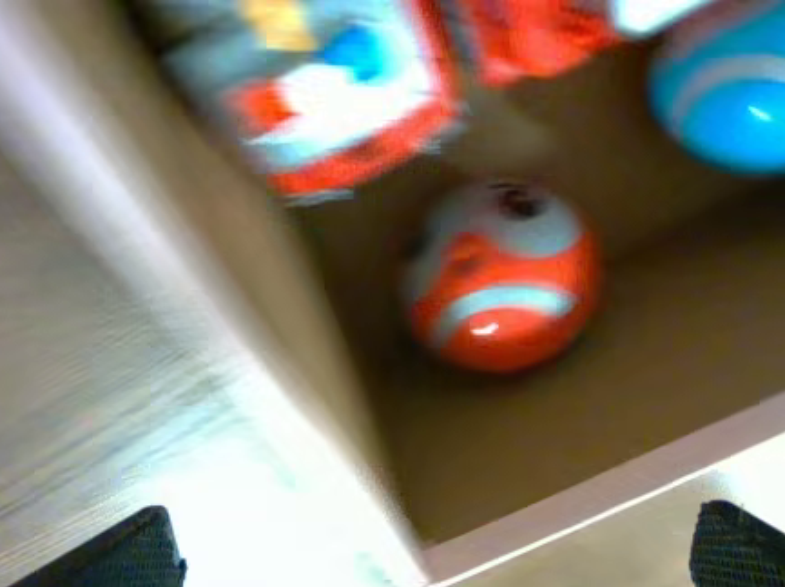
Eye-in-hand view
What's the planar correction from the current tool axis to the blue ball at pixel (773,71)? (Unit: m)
Move the gripper 0.081 m to the right and 0.066 m up.
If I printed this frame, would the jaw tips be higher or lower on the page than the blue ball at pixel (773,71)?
The jaw tips are lower in the frame.
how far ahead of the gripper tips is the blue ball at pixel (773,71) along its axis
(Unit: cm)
8.5 cm forward.
